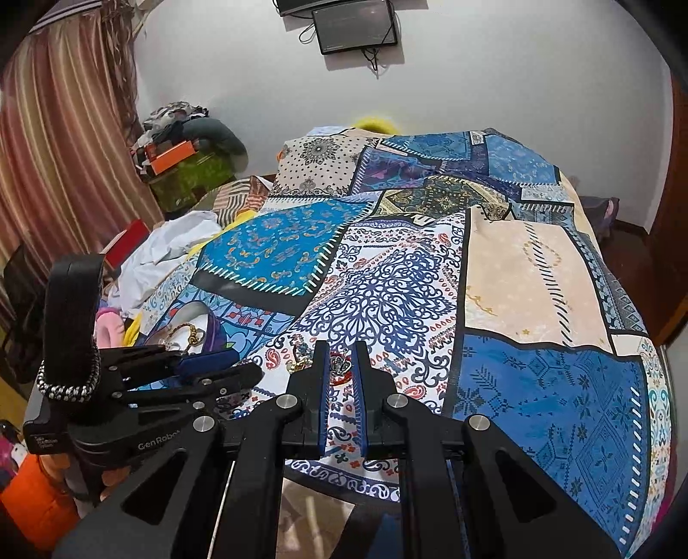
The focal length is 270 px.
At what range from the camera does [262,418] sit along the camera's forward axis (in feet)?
0.227

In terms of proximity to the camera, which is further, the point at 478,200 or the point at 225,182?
the point at 225,182

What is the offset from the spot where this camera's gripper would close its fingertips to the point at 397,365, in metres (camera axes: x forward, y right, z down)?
(0.039, 0.041, 0.017)

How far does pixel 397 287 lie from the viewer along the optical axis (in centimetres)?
21.4

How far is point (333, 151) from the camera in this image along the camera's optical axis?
612mm

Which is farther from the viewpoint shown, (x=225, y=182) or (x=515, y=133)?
(x=225, y=182)

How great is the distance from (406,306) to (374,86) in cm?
138.8

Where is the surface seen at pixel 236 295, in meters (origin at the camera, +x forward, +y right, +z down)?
(0.320, -0.124, 0.014)

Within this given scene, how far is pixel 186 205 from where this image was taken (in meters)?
1.452

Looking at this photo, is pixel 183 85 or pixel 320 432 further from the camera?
pixel 183 85

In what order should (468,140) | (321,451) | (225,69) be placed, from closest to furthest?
(321,451), (468,140), (225,69)

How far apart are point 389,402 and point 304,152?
679 millimetres

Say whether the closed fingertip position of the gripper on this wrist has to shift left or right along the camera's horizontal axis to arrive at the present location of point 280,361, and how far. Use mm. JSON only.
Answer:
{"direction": "left", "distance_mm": 42}

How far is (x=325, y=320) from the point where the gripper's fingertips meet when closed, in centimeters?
8.0

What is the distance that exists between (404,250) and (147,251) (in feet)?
2.833

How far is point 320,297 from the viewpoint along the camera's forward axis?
0.935 feet

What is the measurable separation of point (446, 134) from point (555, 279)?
2.210ft

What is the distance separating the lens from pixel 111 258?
88.0 centimetres

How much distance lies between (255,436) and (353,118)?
60.87 inches

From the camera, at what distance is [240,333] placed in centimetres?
27.0

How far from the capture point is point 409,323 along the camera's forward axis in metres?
0.194

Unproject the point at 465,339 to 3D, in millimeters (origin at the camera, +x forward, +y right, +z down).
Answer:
(172, 93, 39)

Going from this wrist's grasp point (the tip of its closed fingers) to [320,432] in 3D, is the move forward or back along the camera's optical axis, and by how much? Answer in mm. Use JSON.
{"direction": "back", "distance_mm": 59}

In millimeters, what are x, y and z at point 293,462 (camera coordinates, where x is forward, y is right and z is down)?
(120, -23, 97)

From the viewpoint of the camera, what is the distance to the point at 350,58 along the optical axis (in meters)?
1.002

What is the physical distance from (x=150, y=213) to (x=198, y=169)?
49.7 cm

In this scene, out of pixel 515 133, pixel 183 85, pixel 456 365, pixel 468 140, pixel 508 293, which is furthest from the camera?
pixel 183 85
